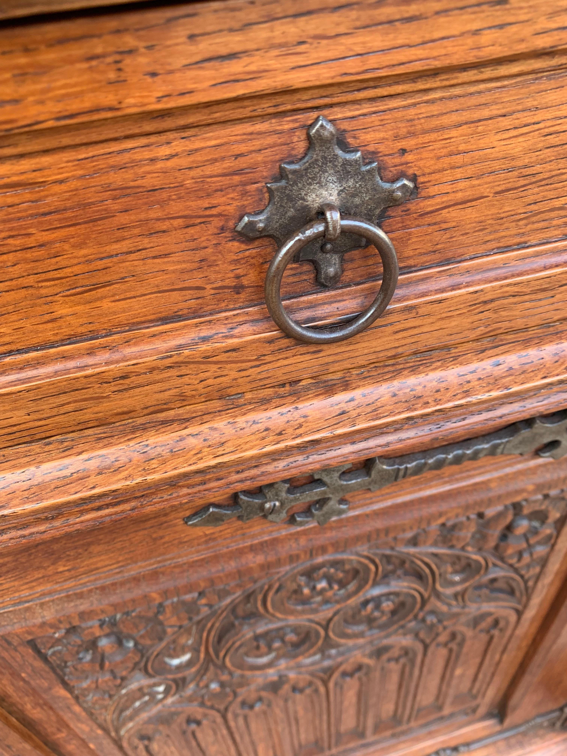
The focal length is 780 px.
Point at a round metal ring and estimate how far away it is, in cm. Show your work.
Position in the image: (360, 319)
Edge pixels: (272, 316), (391, 243)
Size in pixels = sqrt((391 - 272)^2 + (316 - 243)^2) = 140 px
Physical size ≈ 6.0 cm
Depth = focal length * physical size / size in pixels = 780 * 6.0 / 140 = 33.4 cm
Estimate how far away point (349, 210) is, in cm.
32.7
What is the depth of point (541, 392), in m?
0.43
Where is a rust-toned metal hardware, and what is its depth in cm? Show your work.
Position in the image: (326, 224)
Edge pixels: (315, 342), (333, 127)
Size in pixels = sqrt((333 - 315)^2 + (342 - 127)^2) = 216 px
Physical size ≈ 8.9 cm
Depth = focal length * physical size / size in pixels = 780 * 8.9 / 216 = 32.1 cm
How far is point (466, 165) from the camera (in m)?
0.33
